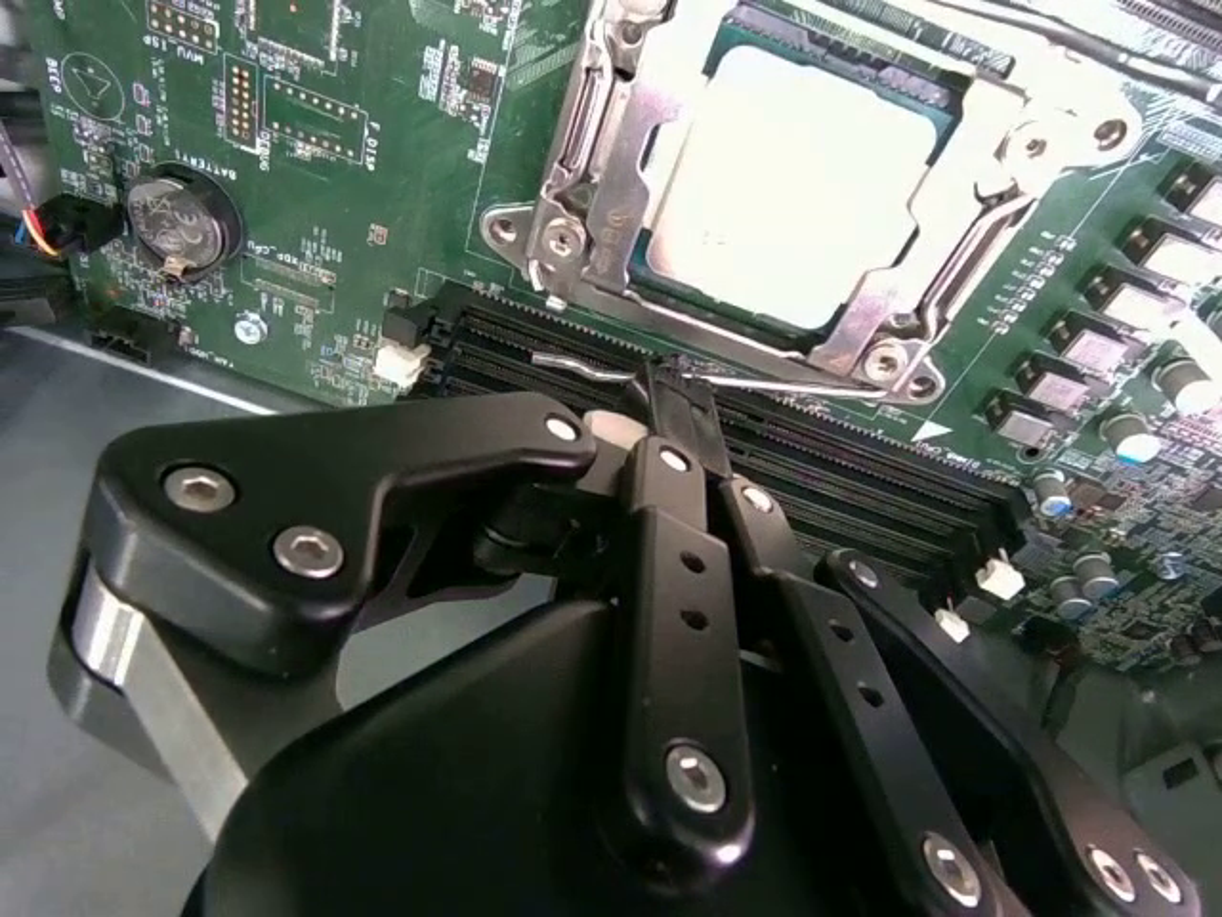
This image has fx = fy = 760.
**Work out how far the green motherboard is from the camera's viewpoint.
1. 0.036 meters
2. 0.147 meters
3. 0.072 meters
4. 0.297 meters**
2

